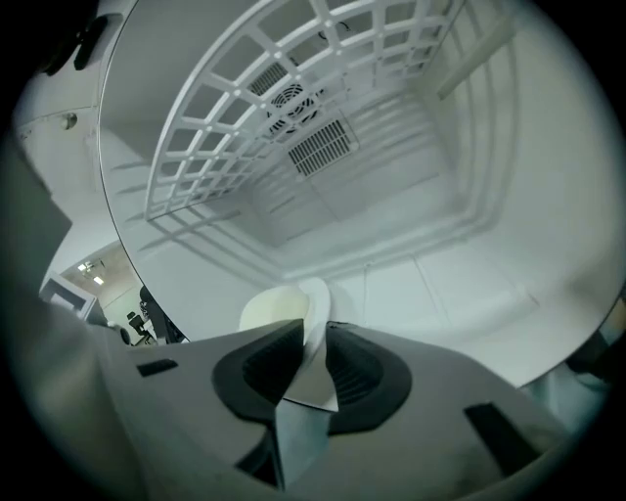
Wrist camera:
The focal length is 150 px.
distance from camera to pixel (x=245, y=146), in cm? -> 12.9 cm
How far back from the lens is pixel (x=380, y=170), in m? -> 0.174 m
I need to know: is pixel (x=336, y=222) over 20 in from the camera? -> no
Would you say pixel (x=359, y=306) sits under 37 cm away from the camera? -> yes
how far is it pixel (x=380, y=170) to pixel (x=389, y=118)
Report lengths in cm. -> 7.1 cm
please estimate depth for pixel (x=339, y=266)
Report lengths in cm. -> 23.8 cm
